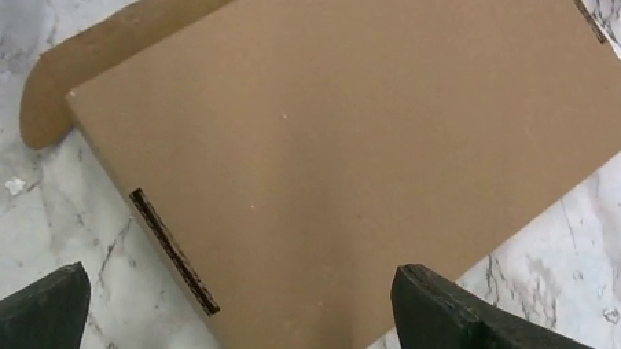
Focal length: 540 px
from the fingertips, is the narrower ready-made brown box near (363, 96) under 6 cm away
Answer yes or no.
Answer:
No.
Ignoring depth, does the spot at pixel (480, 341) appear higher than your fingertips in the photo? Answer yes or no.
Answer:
No.
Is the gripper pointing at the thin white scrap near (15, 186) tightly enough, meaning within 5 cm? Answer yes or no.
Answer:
No.
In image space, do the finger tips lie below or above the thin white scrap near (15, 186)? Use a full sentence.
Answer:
In the frame, the finger tips are below the thin white scrap near (15, 186).
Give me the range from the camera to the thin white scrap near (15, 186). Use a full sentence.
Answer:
The thin white scrap near (15, 186) is at a depth of 20.8 cm.
